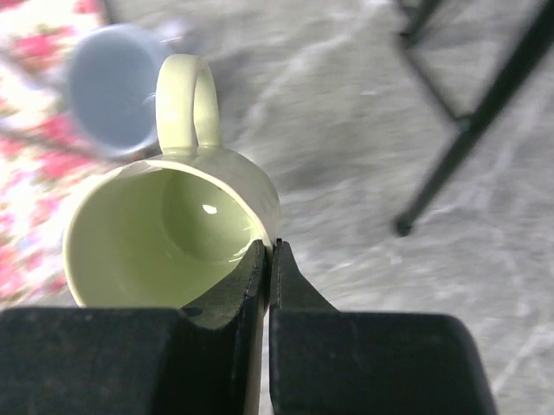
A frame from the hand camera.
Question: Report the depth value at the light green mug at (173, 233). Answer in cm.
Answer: About 18.7 centimetres

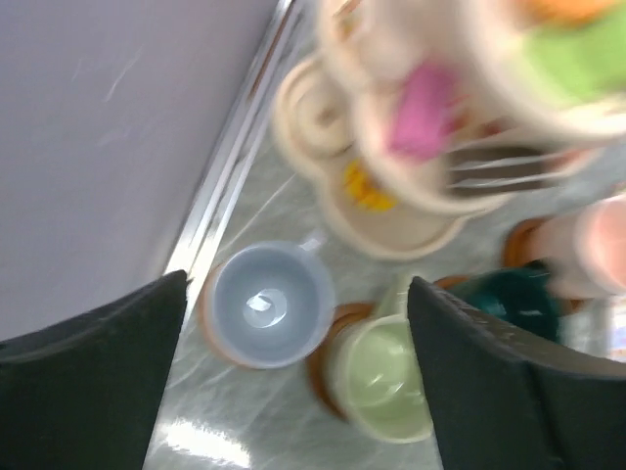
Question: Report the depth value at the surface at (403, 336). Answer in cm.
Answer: About 32.7 centimetres

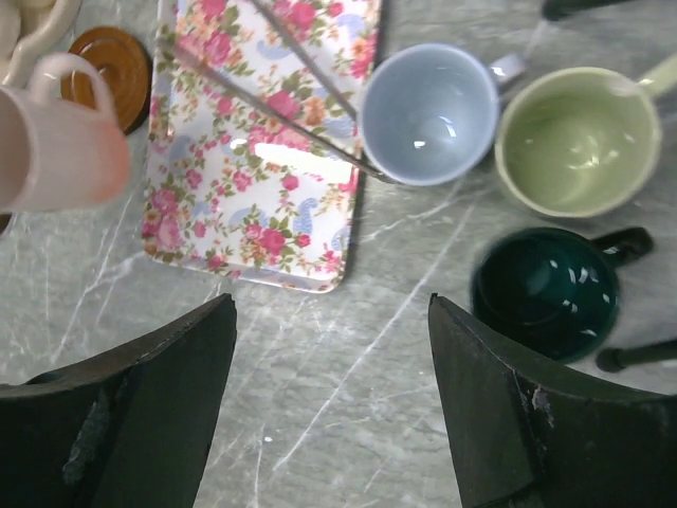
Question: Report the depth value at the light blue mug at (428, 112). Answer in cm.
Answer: About 32.3 centimetres

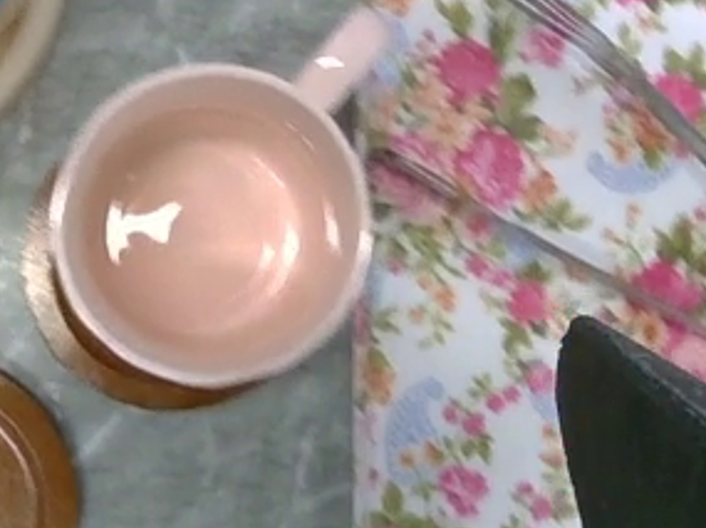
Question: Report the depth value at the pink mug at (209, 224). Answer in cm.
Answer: About 35.8 centimetres

